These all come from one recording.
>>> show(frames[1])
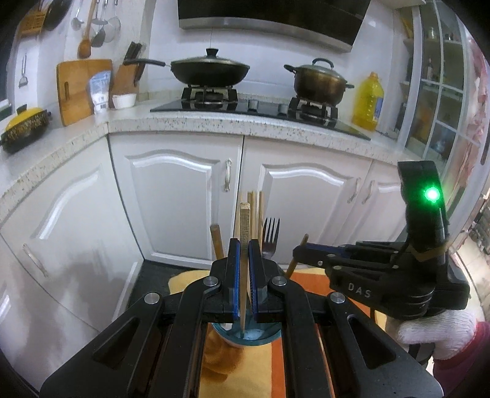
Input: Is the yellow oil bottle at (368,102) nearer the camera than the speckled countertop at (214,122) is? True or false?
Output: False
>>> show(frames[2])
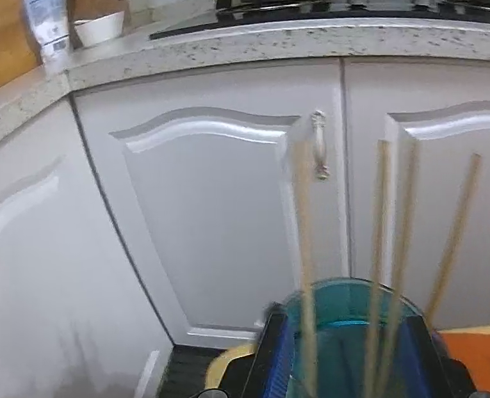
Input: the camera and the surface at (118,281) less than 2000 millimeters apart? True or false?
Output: True
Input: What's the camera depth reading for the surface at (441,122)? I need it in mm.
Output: 501 millimeters
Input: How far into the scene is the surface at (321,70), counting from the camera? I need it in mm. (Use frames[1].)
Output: 546 millimeters
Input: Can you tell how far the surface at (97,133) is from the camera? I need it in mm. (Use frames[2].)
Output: 656 millimeters
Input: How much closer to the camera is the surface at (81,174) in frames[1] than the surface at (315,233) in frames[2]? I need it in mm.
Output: 276 millimeters
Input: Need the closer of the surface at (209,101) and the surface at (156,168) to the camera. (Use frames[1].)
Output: The surface at (156,168)
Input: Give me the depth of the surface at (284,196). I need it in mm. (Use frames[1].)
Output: 617 millimeters
